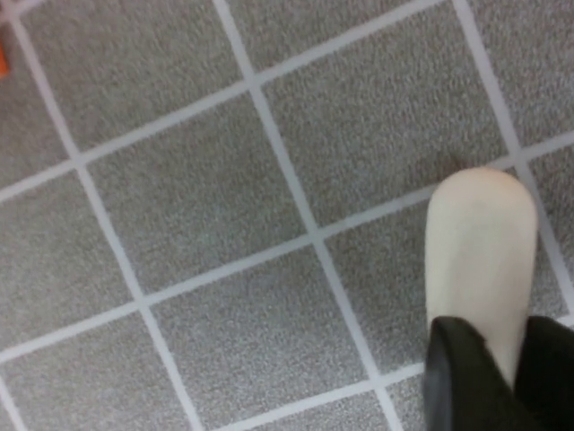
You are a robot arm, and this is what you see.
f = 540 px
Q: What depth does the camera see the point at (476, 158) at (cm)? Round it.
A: 13
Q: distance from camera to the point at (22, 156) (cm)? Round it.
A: 15
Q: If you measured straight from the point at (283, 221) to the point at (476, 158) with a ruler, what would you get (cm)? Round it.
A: 5
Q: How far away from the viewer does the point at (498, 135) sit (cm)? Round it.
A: 13
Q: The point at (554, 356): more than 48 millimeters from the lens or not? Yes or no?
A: Yes.
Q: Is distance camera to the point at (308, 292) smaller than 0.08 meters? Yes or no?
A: No.
